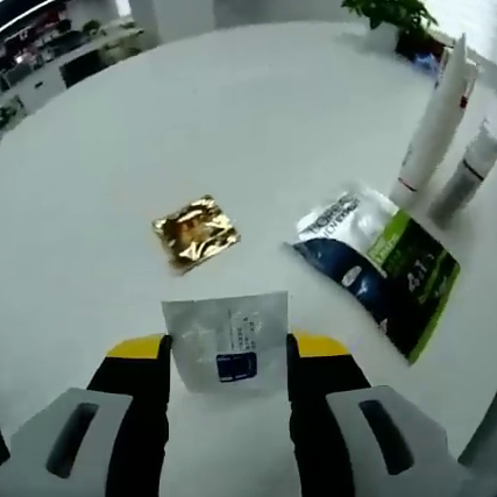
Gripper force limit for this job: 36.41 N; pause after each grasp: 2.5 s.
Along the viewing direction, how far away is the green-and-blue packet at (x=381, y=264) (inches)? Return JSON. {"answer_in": 6.9}
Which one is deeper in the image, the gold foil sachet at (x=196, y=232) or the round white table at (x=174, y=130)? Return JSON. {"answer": "round white table"}
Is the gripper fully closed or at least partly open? At least partly open
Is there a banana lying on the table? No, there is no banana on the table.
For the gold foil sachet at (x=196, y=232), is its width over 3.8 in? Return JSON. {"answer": false}
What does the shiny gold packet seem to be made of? It seems to be made of metallic foil.
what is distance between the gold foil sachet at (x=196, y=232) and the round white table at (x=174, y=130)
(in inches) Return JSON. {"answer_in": 7.1}
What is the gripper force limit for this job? The gripper force limit is 36.41 N.
